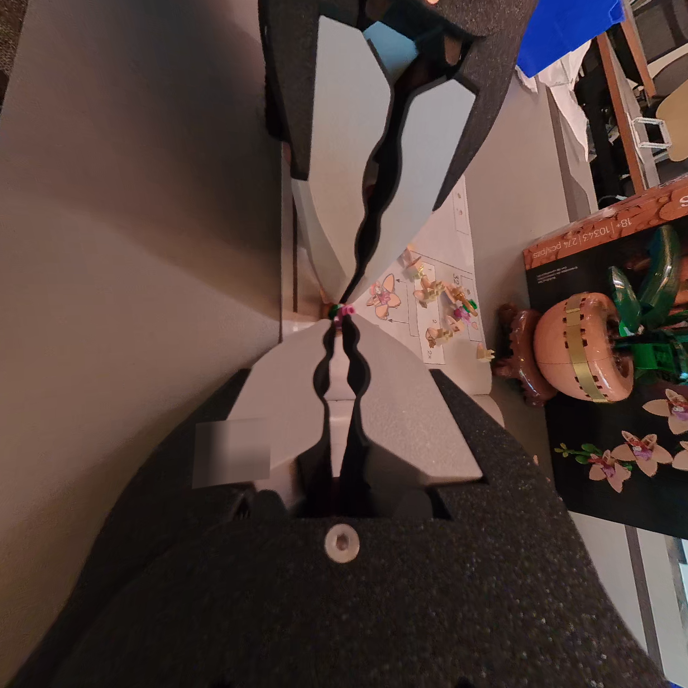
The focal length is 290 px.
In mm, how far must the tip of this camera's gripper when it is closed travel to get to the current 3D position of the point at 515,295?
230

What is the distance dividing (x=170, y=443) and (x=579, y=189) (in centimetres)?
69.8

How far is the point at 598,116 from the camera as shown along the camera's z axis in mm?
1523

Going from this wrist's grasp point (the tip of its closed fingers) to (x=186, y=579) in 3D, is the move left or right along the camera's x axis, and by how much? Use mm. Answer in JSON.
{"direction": "left", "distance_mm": 23}

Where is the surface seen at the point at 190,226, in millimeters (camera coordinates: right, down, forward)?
(-64, -49, 121)

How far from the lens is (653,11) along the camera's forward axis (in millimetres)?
1916

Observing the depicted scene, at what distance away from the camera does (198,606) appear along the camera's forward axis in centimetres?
4.2

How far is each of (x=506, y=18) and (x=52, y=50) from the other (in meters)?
0.157

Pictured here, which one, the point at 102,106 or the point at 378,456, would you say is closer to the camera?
the point at 378,456

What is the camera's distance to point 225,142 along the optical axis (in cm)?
13.6

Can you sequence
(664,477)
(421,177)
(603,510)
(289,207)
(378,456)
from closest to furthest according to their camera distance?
(378,456)
(421,177)
(289,207)
(664,477)
(603,510)

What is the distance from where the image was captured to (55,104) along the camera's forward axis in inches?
3.98

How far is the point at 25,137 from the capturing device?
0.312ft

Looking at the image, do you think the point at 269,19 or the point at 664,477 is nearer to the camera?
the point at 269,19

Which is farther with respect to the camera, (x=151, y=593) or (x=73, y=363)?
(x=73, y=363)

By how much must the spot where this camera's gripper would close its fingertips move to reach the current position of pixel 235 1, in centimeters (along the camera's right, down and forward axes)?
(-5.6, -17.0, 0.9)

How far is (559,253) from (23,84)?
37.6cm

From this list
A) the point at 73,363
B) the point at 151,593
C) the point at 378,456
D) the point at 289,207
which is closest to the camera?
the point at 151,593

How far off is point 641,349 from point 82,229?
29.7 centimetres

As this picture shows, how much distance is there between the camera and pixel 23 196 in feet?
0.303

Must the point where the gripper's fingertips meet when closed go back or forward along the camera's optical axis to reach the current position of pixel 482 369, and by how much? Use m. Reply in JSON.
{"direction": "forward", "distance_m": 0.086}

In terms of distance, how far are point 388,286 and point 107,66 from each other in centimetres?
15.7

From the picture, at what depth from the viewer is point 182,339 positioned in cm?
11.2

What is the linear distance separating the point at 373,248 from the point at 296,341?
52 mm

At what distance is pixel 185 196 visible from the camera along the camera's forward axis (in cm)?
12.1

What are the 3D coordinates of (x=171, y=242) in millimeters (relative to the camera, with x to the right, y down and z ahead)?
(-69, -40, 115)

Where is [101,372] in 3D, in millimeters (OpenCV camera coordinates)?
(-81, 10, 96)
